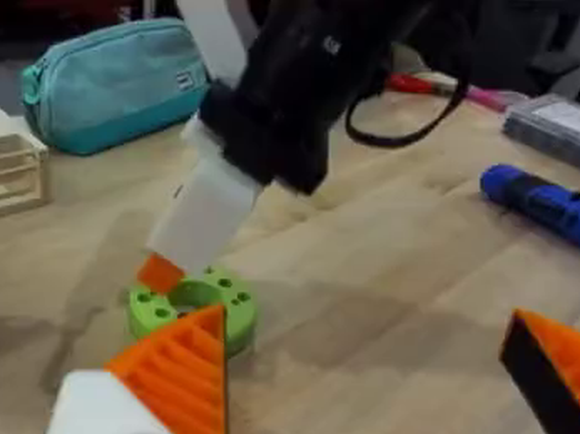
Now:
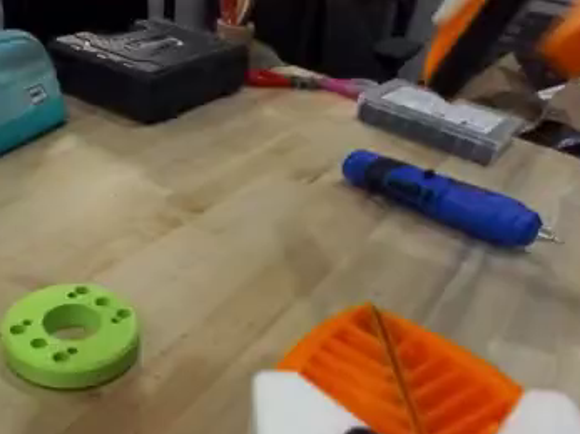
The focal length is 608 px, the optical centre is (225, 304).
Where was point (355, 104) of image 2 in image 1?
[501, 116]
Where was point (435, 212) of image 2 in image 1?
[578, 237]
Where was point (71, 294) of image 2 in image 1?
[196, 272]
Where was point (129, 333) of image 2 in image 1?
[247, 316]
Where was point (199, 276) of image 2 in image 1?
[320, 271]
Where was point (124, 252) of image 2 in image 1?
[249, 240]
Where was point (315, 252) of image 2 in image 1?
[440, 263]
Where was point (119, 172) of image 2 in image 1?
hidden
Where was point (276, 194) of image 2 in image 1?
[407, 200]
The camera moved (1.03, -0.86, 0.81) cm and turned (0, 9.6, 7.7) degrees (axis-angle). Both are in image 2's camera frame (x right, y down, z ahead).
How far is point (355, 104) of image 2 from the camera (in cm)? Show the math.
In image 1: (501, 116)
Lens distortion: small
Without the rotation = (501, 116) rotated by (0, -9.6, -7.7) degrees = (361, 100)
Parallax in x = 361 - 355 = 6 px, too small to triangulate
Depth by eye ≈ 89.1 cm
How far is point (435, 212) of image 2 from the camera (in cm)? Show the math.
In image 1: (578, 237)
Lens distortion: small
Without the rotation = (578, 237) rotated by (0, -9.6, -7.7) degrees = (442, 205)
Parallax in x = 442 - 435 = 7 px, too small to triangulate
Depth by eye ≈ 61.5 cm
